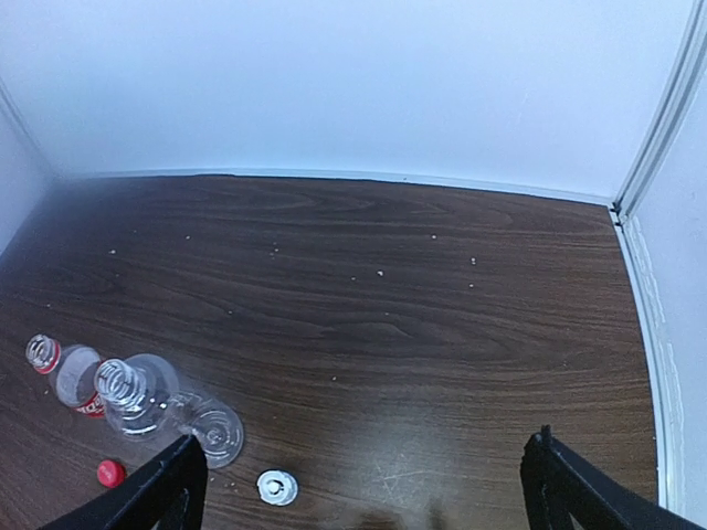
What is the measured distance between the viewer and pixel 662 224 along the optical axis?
0.401 m

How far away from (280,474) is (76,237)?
1.775 ft

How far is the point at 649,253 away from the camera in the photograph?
0.430 meters

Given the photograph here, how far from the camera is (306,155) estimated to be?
1.817 ft

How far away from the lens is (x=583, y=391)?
32.6cm

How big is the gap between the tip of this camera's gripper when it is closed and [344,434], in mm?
260

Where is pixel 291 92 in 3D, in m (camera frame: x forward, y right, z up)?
(0.470, -0.092, 0.232)

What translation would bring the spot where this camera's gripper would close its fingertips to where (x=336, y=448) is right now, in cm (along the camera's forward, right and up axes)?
(22.7, -2.3, -11.9)

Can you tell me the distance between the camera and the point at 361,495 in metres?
0.291

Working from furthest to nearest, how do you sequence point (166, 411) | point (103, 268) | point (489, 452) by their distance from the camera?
point (103, 268)
point (489, 452)
point (166, 411)

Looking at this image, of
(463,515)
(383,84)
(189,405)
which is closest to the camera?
(189,405)

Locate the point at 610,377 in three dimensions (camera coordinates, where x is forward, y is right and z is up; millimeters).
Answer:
(329, 272, -123)

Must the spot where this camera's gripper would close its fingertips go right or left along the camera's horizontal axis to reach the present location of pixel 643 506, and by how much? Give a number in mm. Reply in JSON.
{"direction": "right", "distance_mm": 55}

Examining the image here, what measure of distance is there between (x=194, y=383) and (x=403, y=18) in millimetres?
472

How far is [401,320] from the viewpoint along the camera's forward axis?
398 millimetres

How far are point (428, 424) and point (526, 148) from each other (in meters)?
0.383

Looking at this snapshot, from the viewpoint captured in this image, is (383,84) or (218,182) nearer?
(383,84)

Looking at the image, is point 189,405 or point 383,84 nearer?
point 189,405

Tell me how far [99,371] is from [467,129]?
1.600 feet

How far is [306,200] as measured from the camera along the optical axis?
52.1cm

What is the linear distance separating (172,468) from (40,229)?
778mm

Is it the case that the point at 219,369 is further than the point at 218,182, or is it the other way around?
the point at 218,182

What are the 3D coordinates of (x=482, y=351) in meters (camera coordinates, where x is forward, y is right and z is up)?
(0.367, 0.128, -0.092)

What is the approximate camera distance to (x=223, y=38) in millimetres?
412

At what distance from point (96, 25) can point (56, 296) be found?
42.5 centimetres

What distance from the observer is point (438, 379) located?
0.354 meters

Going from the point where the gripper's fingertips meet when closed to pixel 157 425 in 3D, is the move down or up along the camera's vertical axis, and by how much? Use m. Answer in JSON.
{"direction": "down", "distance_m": 0.053}
